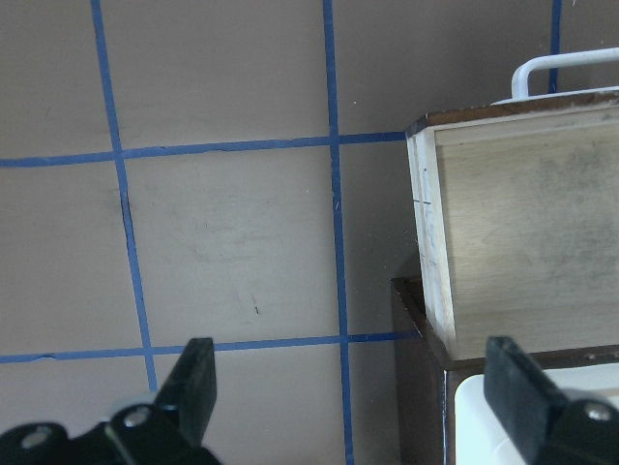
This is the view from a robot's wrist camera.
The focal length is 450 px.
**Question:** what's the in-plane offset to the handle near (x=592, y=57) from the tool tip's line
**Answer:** Shift 19.7 centimetres right and 13.1 centimetres up.

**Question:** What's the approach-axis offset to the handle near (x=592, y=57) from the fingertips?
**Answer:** 22.7 centimetres ahead.

